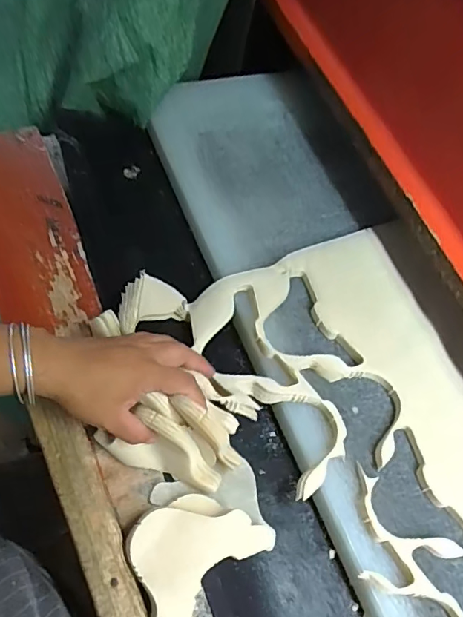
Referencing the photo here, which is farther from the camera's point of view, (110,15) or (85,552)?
(110,15)

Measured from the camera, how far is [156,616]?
35.7cm

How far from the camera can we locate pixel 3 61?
2.359 feet

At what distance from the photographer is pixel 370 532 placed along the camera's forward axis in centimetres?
43.6

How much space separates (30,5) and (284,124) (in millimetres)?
350

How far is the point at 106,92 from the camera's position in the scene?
0.676 metres

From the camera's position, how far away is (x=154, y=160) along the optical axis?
693mm

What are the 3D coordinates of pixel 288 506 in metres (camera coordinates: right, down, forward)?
(0.057, 0.202, 0.473)

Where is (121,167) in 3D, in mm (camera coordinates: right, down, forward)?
(-138, -164, 667)

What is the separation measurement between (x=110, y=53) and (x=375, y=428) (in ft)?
1.659

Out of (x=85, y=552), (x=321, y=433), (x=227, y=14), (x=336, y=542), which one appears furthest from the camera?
(x=227, y=14)

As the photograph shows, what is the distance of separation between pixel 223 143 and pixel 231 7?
0.206 metres

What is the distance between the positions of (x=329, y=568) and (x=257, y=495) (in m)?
0.099

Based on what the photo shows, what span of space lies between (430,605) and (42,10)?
0.817 m

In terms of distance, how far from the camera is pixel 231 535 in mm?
419

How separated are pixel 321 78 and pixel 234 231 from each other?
0.721 ft

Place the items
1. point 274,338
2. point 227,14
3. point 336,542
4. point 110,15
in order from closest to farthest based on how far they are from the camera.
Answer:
1. point 336,542
2. point 274,338
3. point 110,15
4. point 227,14

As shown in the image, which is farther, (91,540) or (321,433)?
(321,433)

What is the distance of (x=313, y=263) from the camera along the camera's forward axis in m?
0.589

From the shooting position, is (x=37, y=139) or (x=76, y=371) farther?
(x=37, y=139)

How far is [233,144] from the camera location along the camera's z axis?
0.694m

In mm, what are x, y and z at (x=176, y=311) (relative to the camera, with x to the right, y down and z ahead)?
(-61, 10, 559)

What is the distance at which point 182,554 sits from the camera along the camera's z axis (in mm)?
388
